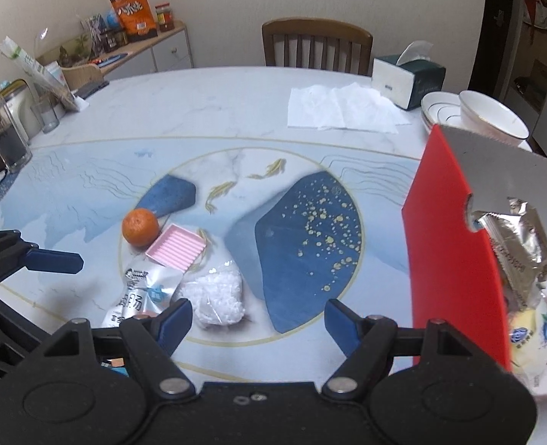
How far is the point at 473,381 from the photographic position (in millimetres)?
48

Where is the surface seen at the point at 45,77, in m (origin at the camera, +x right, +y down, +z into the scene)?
(-0.519, -0.351, 0.435)

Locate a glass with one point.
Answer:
(2, 137)

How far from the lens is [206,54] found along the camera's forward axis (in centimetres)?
115.1

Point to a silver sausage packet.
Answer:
[140,292]

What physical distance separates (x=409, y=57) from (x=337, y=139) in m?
0.24

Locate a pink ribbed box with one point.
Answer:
[176,248]

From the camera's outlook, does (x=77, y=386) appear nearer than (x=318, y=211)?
Yes

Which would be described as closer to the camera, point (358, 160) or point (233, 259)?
point (233, 259)

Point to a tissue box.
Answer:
(406,77)

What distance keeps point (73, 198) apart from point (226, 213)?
0.23 metres

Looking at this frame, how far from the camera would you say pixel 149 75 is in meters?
0.62

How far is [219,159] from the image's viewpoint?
0.35 metres

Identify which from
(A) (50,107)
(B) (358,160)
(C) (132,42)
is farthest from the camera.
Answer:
(C) (132,42)

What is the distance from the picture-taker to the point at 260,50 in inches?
43.63

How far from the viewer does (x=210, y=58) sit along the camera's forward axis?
116.7 cm

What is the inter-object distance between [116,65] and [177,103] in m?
0.47

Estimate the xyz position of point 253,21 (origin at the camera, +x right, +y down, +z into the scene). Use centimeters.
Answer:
(-7.3, -86.9, 100.2)

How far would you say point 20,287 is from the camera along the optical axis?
23.0 centimetres

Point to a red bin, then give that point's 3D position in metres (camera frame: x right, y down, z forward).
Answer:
(453,251), at (0.118, 0.017, 0.159)

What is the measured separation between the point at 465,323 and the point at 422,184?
0.14 metres

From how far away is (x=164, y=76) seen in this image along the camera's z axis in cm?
59.4

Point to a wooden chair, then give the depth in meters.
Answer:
[316,29], 0.949 meters
